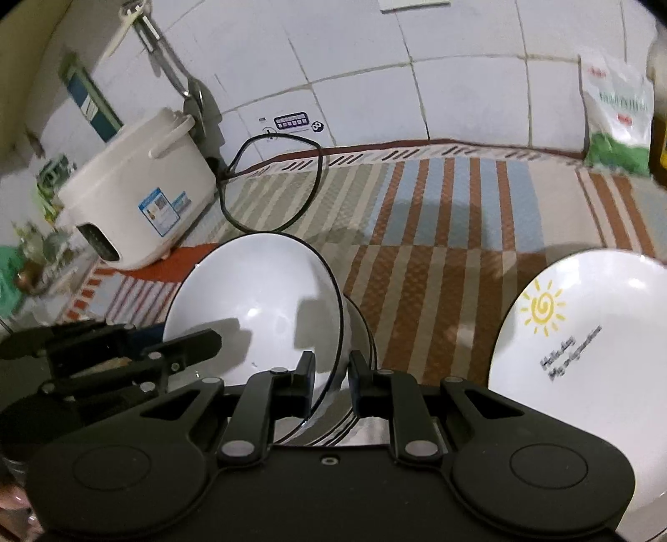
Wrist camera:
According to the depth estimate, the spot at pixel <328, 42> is 31.7 cm from the camera.
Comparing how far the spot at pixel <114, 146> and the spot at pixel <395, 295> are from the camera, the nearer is the spot at pixel <395, 295>.
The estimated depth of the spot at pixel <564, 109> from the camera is 26.3 cm.
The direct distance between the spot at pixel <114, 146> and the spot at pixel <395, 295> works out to 42.3 cm.
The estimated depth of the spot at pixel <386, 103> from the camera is 37.3 cm.
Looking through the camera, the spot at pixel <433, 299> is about 25.2 cm away.
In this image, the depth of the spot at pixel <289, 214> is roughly 40.4 cm.
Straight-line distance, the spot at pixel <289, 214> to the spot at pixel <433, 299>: 23.4 cm.
